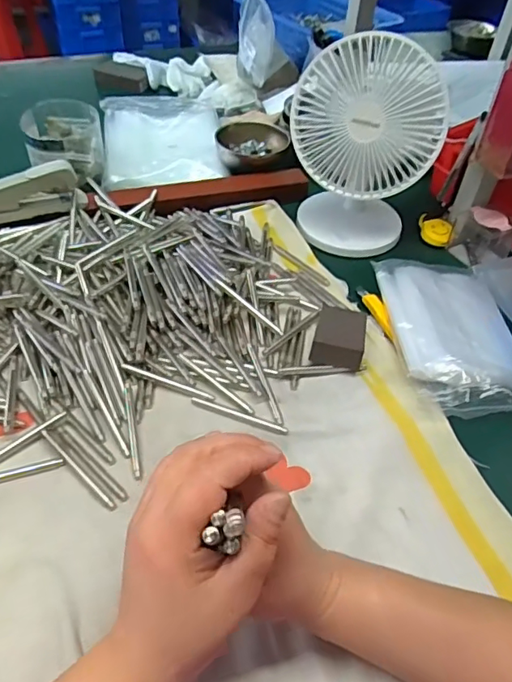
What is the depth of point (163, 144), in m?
0.82
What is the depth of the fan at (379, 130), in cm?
62.7
